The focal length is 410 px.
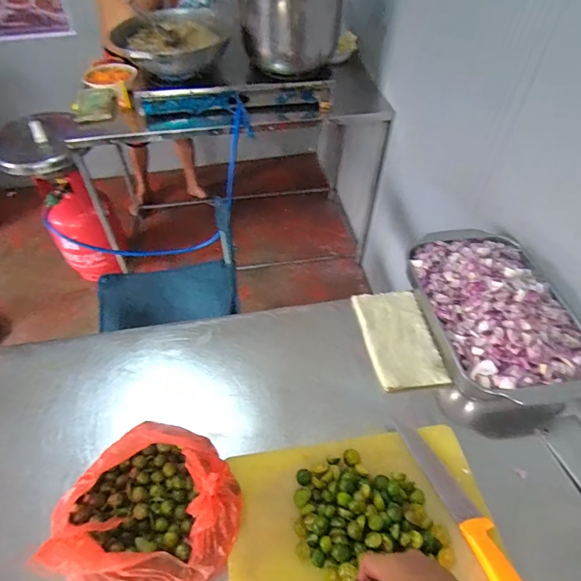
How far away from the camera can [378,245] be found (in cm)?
188.0

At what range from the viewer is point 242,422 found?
781mm

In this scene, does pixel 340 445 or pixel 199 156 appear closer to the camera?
pixel 340 445

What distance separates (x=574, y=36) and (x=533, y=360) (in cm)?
58.7

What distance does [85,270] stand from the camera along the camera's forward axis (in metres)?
1.935

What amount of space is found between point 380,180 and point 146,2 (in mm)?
1162

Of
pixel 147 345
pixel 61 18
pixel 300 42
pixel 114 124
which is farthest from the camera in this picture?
pixel 61 18

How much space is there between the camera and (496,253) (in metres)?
0.908

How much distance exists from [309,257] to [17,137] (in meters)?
1.299

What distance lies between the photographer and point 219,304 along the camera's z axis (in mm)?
1410

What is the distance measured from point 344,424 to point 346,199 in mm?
1689

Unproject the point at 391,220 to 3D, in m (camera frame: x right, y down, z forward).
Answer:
(0.416, -0.290, 1.734)

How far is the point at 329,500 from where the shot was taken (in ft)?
2.074

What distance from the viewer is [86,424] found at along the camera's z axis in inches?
29.53

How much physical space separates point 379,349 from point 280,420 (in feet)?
0.812

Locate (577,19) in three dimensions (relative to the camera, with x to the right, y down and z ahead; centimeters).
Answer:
(50.4, -47.7, 75.9)

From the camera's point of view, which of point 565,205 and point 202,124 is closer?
point 565,205

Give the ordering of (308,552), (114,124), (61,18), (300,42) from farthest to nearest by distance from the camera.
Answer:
1. (61,18)
2. (114,124)
3. (300,42)
4. (308,552)

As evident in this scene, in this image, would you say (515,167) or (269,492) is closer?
(269,492)

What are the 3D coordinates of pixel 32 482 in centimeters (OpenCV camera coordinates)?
(-45.4, 33.8, 69.6)

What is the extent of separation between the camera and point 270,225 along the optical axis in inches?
74.62

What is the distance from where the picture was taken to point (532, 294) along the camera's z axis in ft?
2.610

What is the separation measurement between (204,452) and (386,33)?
151.3cm
